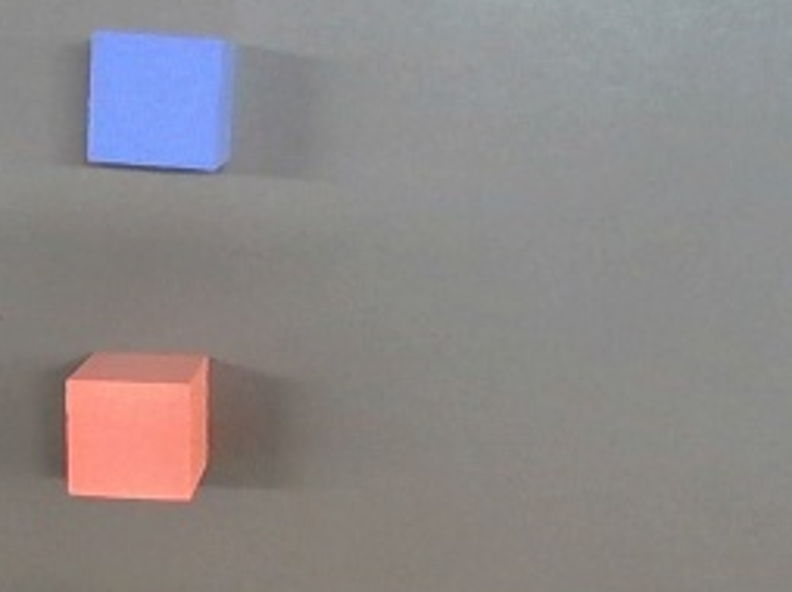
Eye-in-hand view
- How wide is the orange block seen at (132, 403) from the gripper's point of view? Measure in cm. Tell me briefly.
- Probably around 6.9 centimeters.
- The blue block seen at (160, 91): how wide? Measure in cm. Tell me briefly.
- I'd put it at 6.4 centimeters.
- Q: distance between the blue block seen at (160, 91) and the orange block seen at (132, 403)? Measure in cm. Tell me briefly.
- Estimated: 15.1 centimeters.
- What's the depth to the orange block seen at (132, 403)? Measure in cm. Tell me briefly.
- Looks like 59.1 centimeters.
